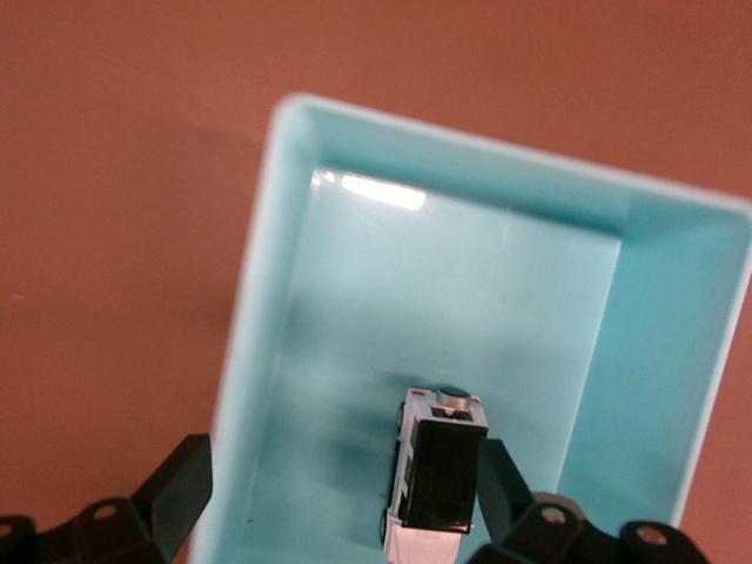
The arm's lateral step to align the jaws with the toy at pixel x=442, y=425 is 2 inches right.
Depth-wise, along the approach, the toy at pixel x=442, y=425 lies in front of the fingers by 4 inches.
